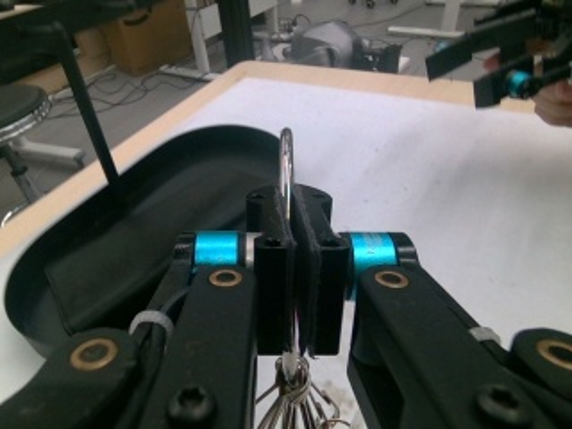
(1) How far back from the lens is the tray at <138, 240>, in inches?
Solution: approximately 12.0 in
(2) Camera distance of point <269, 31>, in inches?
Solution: approximately 106.3 in
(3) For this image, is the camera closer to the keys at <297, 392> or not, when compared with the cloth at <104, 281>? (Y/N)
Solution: Y
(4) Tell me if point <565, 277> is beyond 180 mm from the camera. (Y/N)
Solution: Y
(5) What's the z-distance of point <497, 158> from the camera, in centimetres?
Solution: approximately 41.0 cm
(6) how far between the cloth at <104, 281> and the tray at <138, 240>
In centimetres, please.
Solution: approximately 4.5 cm
